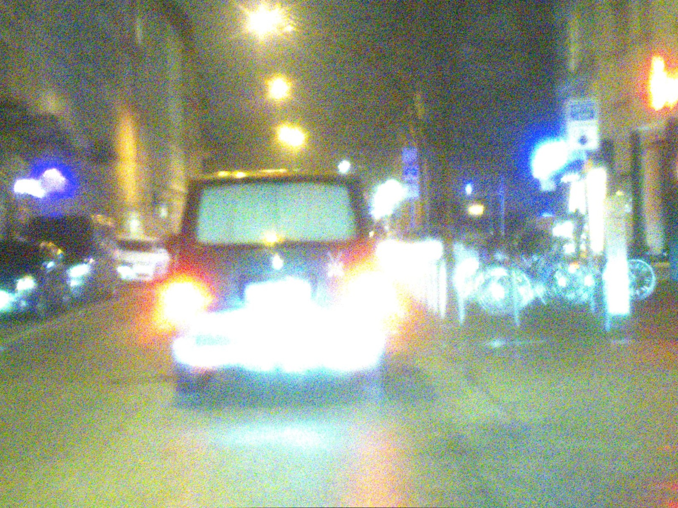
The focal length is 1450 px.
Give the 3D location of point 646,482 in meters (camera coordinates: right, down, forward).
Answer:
(1.75, 1.30, 8.28)

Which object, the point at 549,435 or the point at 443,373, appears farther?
the point at 443,373

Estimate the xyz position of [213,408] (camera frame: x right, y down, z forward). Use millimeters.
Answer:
(-1012, 1243, 11719)

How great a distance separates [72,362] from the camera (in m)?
16.7

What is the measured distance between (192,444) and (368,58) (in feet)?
101

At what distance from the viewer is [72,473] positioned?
901 centimetres

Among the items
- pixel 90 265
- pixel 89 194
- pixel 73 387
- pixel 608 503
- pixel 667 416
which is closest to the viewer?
pixel 608 503

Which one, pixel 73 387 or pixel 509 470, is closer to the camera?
pixel 509 470

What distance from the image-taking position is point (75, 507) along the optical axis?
796cm

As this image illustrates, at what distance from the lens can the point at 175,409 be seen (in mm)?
11665

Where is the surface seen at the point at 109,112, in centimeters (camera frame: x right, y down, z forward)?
(-1016, -622, 6411)

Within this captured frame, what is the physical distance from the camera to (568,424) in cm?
1068

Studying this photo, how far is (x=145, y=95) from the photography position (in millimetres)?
76743

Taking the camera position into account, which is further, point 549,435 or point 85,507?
point 549,435

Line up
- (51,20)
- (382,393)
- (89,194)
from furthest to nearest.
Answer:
1. (89,194)
2. (51,20)
3. (382,393)

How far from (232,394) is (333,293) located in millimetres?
1136

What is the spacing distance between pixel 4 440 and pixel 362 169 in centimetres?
351

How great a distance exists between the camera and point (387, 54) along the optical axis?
39.9 metres

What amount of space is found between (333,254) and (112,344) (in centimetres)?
935

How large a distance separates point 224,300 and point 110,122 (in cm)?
5449

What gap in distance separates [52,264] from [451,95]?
18.8 meters

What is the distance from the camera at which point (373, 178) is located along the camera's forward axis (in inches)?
459

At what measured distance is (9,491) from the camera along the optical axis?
8.42 metres
